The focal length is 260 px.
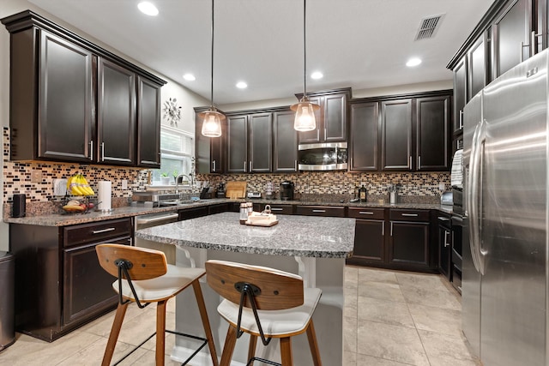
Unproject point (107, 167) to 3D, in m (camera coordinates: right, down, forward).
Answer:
(-1.97, -0.18, 3.08)

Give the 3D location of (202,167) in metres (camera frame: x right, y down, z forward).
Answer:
(-1.30, -0.28, 4.75)

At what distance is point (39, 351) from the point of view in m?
1.87

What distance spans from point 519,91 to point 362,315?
2.06 m

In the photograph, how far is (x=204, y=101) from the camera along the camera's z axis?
5.00 m

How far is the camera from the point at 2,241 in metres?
2.16

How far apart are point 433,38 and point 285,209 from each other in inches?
114

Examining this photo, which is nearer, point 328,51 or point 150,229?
point 150,229

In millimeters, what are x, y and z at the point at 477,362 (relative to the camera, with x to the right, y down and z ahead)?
(1402, 1239, 1808)

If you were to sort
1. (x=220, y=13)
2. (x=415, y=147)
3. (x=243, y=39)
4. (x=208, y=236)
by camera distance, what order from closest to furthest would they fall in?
(x=208, y=236) < (x=220, y=13) < (x=243, y=39) < (x=415, y=147)

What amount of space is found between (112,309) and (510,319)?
9.83 feet

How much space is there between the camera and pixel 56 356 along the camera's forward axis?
1.82m

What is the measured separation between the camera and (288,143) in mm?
4531

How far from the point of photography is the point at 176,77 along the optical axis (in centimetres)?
402

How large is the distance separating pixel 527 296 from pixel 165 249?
127 inches

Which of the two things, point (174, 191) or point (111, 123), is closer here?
point (111, 123)

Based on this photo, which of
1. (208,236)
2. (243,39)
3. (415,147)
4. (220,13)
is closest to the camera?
(208,236)

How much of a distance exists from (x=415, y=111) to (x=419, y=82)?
1.99 ft

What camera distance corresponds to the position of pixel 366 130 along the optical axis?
409 centimetres

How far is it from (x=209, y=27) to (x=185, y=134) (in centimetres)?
206

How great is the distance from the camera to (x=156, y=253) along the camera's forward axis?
1.16 m

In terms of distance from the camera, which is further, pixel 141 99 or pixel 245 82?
pixel 245 82

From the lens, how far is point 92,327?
2.19m
